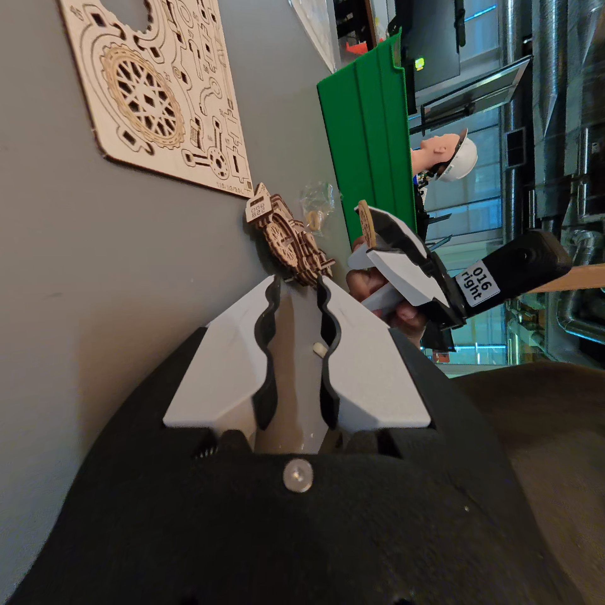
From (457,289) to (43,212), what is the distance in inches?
11.99

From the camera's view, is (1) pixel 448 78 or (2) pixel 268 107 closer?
(2) pixel 268 107

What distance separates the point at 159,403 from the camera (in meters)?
0.07

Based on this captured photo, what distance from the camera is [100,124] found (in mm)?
83

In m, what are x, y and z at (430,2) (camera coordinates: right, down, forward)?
(1.973, -4.607, 3.900)

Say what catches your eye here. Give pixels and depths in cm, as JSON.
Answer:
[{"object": "grey table", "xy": [49, 262], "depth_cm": 7.1}]

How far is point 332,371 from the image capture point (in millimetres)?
77

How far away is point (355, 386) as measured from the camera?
7.2cm

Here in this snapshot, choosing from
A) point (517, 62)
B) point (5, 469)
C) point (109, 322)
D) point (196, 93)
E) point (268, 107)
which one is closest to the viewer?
point (5, 469)

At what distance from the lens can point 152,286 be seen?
0.324 ft

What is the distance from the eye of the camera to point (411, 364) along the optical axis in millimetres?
80

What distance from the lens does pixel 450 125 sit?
4830 millimetres

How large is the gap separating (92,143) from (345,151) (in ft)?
1.10

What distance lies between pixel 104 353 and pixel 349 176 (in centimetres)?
37.2

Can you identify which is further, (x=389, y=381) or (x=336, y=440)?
(x=336, y=440)

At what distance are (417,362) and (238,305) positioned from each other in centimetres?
7.0

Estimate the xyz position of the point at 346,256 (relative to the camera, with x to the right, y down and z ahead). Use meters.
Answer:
(0.068, -0.072, 0.392)

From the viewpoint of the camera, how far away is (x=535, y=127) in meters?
3.99
